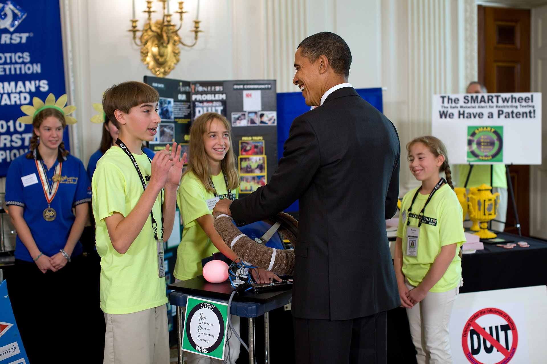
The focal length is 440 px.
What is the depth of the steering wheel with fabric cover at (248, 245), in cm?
166.8
